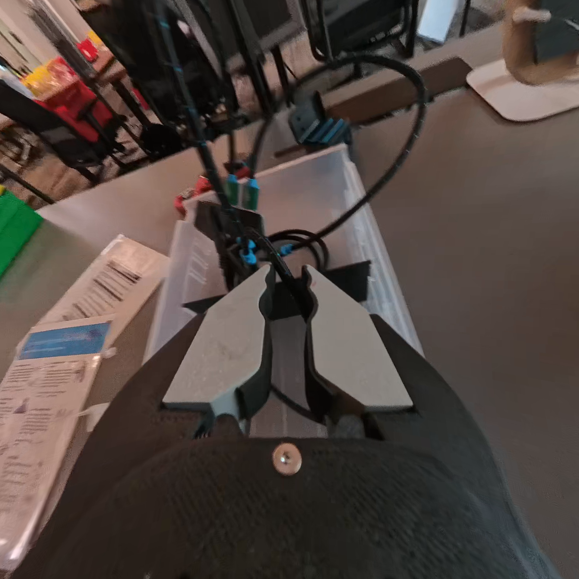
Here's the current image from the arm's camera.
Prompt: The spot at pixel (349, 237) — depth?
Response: 12.8 inches

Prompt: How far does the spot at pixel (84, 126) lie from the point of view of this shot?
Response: 70.3 inches

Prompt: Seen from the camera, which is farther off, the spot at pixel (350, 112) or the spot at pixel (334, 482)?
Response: the spot at pixel (350, 112)

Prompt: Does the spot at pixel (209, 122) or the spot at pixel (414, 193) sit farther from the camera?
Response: the spot at pixel (209, 122)

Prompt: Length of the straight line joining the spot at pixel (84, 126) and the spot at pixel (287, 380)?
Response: 98.5 inches

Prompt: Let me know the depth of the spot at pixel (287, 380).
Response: 10.4 inches

